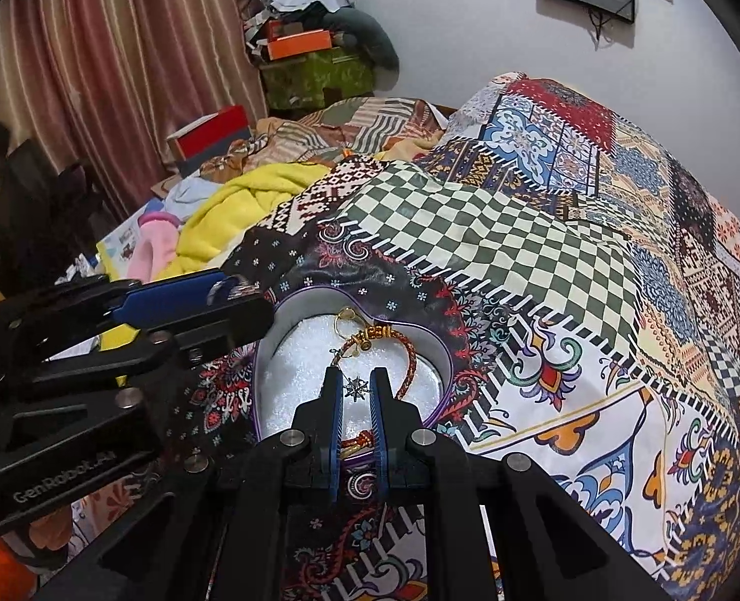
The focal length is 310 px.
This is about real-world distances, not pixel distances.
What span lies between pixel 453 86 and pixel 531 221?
4.609 ft

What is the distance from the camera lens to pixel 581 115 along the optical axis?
42.5 cm

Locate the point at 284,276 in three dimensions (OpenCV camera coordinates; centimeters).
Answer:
(-6.1, -1.7, 21.5)

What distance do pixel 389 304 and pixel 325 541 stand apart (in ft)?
0.487

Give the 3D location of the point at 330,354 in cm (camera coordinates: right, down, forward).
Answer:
(-2.1, 2.8, 15.9)

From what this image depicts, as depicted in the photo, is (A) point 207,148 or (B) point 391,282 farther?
(A) point 207,148

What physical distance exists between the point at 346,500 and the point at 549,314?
15.5cm

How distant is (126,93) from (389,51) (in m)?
1.298

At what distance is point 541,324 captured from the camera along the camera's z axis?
0.543 ft

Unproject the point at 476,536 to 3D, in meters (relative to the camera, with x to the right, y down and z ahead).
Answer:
(0.021, 0.045, 0.044)

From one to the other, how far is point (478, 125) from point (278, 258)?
1.332ft

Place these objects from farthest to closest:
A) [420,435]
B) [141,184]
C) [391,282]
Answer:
[141,184] > [391,282] > [420,435]

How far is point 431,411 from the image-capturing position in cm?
13.1

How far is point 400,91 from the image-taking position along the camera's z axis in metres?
1.388

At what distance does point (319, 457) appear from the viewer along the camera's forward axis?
71mm

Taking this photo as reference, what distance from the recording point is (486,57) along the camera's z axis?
3.225ft

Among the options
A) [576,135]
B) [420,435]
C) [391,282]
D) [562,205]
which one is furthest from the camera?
[576,135]

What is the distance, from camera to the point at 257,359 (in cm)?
14.7

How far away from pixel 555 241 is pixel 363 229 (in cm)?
15.4

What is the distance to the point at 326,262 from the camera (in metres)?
0.218

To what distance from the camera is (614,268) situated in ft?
0.608

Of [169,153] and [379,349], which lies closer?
[379,349]
